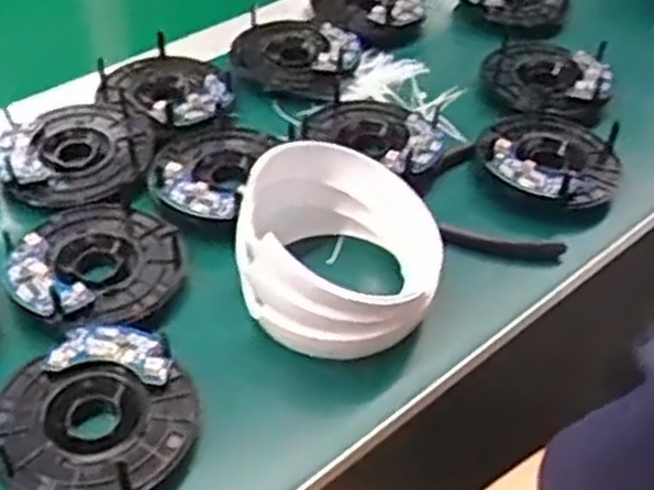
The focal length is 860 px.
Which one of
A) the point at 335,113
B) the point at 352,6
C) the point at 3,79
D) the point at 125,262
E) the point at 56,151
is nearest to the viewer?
the point at 125,262

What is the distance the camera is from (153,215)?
553 mm

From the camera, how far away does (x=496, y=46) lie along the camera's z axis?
76.0cm

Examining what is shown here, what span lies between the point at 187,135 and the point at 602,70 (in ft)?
1.13

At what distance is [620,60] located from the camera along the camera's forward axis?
88.6 centimetres

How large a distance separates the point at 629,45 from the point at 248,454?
24.74 inches

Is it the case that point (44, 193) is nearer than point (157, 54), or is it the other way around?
point (44, 193)

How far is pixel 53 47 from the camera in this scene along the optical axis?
4.311 ft

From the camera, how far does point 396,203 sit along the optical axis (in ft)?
1.79

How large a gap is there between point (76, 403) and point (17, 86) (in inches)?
39.75

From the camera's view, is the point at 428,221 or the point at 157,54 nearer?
the point at 428,221

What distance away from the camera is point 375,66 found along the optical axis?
73.7 cm

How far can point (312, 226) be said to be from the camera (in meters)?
0.56

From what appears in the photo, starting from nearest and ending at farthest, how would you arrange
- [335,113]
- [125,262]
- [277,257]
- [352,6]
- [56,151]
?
1. [277,257]
2. [125,262]
3. [56,151]
4. [335,113]
5. [352,6]

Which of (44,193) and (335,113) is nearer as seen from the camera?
(44,193)

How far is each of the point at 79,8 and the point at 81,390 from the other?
0.95m

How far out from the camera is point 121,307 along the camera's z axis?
1.630 feet

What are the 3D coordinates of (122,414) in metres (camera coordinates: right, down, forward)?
(-0.109, 0.090, 0.459)

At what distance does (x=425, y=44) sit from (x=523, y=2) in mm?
132

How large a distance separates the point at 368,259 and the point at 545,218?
136mm

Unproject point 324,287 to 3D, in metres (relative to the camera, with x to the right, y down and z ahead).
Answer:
(-0.001, 0.022, 0.447)

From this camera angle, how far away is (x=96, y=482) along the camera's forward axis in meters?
0.41

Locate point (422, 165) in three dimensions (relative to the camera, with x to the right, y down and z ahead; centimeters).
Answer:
(6.7, -5.6, 60.4)
